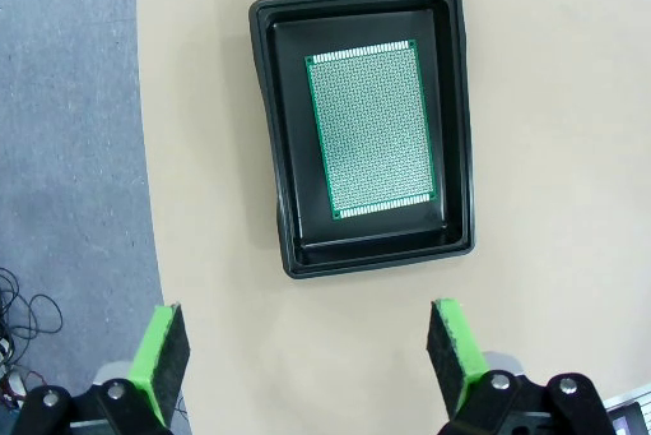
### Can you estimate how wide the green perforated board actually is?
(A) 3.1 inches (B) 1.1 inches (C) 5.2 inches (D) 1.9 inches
(A)

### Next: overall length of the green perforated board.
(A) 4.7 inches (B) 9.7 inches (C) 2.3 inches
(A)

